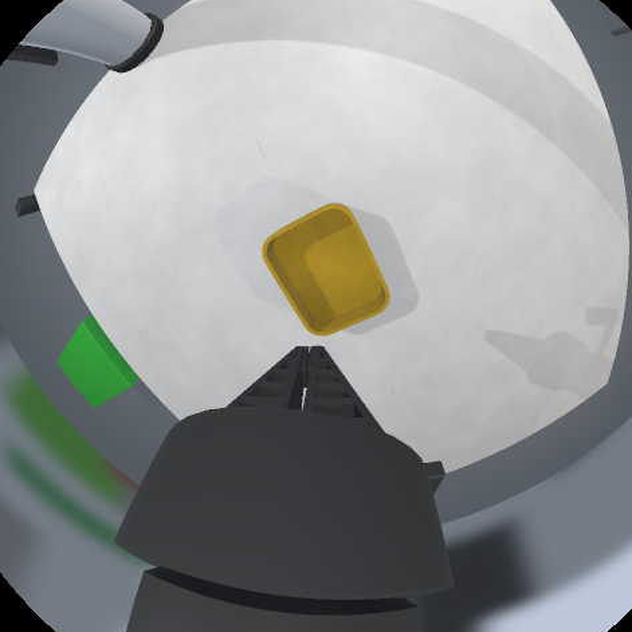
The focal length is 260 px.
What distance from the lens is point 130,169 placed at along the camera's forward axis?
22.4 cm

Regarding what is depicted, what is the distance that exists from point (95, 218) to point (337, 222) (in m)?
0.331

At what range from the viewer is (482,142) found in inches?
7.39

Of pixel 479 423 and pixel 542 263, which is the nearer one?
pixel 542 263

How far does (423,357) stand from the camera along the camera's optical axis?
311 mm

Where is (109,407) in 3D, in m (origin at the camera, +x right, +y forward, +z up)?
(-2.088, 1.916, -0.894)

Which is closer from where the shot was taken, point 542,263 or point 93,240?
point 542,263

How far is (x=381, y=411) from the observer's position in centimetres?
35.9

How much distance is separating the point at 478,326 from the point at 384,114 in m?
0.269

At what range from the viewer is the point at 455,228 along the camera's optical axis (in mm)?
235

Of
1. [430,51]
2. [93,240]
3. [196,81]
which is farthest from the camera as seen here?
[93,240]

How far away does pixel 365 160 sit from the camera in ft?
0.705

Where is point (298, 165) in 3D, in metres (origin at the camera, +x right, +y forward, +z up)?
(-0.019, 0.223, 0.145)

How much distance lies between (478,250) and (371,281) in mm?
129

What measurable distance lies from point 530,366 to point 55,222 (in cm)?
80.9

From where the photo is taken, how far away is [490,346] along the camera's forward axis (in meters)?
0.296

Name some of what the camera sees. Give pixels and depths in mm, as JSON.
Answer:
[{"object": "tray", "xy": [326, 270], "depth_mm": 267}]

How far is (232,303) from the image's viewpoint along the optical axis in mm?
296
